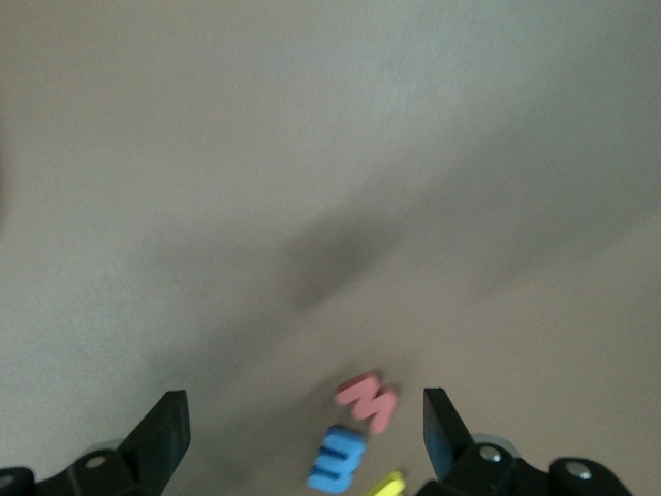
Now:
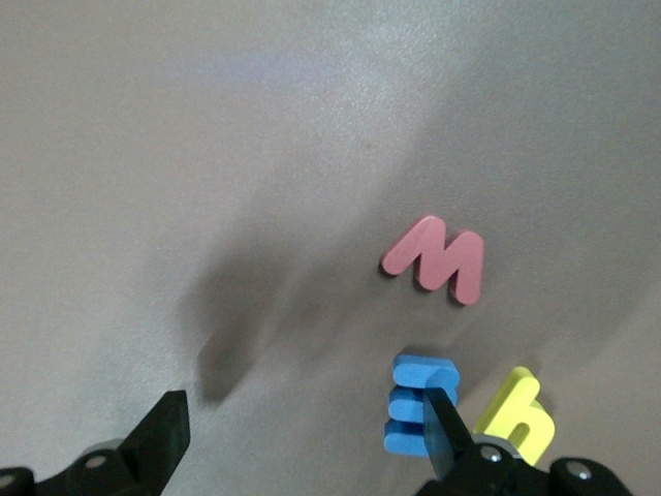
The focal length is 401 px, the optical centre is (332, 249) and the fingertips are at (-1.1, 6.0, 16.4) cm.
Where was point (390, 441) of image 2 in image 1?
[312, 480]
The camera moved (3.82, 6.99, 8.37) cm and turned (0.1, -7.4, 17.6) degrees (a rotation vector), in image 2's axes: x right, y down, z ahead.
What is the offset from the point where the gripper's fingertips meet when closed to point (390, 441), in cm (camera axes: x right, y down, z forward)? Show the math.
Same point in image 1: (312, 480)
Lens distortion: small
With the camera's turn undone = (312, 480) rotated by (-0.1, 7.4, -17.6) degrees = (435, 471)
Shift in x = 435 - 390 = 45 px
Pixels from centre = 435 - 332 = 103 px
Depth = (focal length · move right - pixels from centre · move ahead) / shift = (401 · 3.82 - 103 · 8.37) / 45 = (1531.82 - 862.11) / 45 = 669.71 / 45 = 14.9 cm
Right of the camera = (x - centre x) · depth / focal length = (390 - 332) · 14.9 / 401 = 2.2 cm
Down from the camera = (y - centre y) · depth / focal length = (441 - 249) · 14.9 / 401 = 7.1 cm
From the fingertips = (right, down, depth) - fingertips = (2.2, 7.1, 14.9) - (-1.1, 6.0, 16.4) = (3.3, 1.1, -1.5) cm
Is that point where the fingertips would close? maybe
